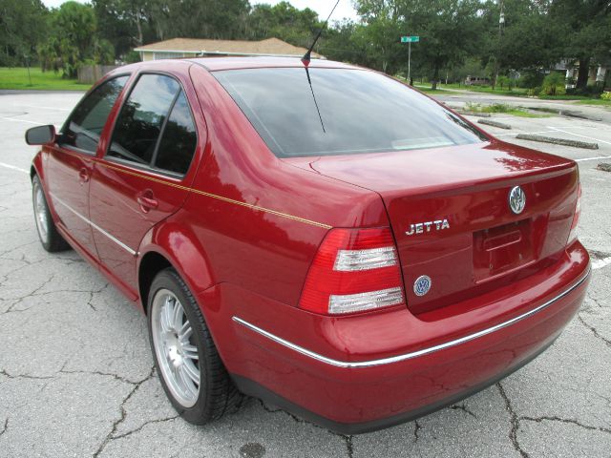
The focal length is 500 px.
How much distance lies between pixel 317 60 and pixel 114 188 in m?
1.38

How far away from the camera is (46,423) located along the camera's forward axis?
2273 mm

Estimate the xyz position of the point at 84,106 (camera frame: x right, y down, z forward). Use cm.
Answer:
(-156, -87, 352)

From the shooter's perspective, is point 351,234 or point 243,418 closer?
point 351,234

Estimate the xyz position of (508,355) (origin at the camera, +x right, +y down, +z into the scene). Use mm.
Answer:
(767, 478, 1880)

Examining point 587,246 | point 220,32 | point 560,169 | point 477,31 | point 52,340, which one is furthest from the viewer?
point 220,32

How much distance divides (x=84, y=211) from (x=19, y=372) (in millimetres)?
1029

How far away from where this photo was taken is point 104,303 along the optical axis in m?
3.47

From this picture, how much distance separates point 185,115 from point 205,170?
418 millimetres

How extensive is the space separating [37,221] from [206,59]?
275 centimetres

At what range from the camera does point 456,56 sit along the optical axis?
5019cm

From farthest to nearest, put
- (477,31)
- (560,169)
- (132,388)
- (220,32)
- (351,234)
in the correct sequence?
1. (220,32)
2. (477,31)
3. (132,388)
4. (560,169)
5. (351,234)

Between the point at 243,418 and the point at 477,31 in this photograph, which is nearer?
the point at 243,418

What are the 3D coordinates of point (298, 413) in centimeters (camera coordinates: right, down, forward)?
(-3, 65, 174)

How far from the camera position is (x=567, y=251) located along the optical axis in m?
2.30

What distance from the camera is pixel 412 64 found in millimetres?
52406

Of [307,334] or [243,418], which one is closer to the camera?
[307,334]

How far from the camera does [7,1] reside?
124 feet

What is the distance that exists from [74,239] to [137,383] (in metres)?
1.46

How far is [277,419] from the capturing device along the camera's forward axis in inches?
91.0

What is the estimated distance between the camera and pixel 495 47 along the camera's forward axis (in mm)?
50000

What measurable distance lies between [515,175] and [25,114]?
62.1 feet

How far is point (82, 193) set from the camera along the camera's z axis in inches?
125
